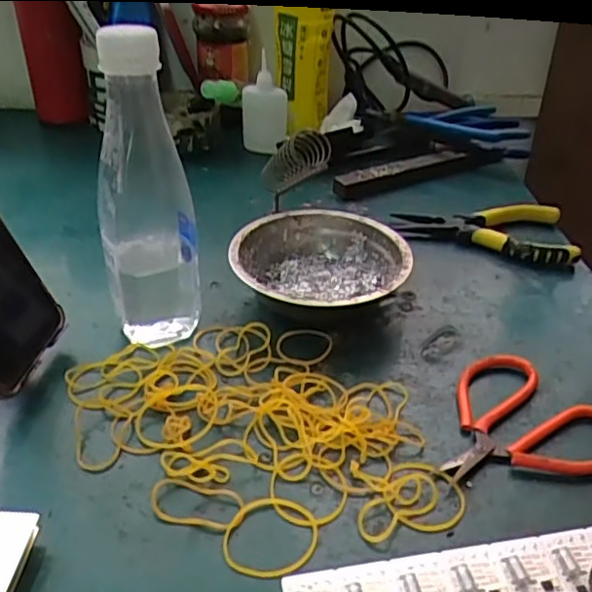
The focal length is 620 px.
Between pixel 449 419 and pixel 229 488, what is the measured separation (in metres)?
0.133

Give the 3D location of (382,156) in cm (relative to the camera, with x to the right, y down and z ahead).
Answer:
(7.8, -12.7, 56.6)

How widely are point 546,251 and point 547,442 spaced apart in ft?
0.582

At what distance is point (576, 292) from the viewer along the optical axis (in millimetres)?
464

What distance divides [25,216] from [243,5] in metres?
0.294

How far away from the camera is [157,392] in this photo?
14.45 inches

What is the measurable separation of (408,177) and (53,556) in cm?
40.9

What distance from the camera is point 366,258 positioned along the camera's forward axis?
1.514 feet

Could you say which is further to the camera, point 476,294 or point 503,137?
point 503,137

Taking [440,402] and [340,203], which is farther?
[340,203]

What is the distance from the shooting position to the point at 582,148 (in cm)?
64.3

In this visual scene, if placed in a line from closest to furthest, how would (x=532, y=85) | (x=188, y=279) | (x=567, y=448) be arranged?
1. (x=567, y=448)
2. (x=188, y=279)
3. (x=532, y=85)

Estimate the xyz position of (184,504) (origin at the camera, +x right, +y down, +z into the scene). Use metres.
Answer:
(-0.056, 0.106, 0.314)

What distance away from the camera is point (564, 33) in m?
0.616

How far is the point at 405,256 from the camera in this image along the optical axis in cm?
41.9

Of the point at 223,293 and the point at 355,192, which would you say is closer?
the point at 223,293

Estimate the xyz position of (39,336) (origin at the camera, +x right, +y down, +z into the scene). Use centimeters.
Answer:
(-17.1, 2.7, 41.4)

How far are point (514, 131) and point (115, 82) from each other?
383mm

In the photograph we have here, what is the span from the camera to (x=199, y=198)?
21.65 inches

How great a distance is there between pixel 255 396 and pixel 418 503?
0.112m

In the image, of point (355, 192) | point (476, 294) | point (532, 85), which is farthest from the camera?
point (532, 85)

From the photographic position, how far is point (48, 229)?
1.722ft

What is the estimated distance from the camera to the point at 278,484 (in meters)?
0.327
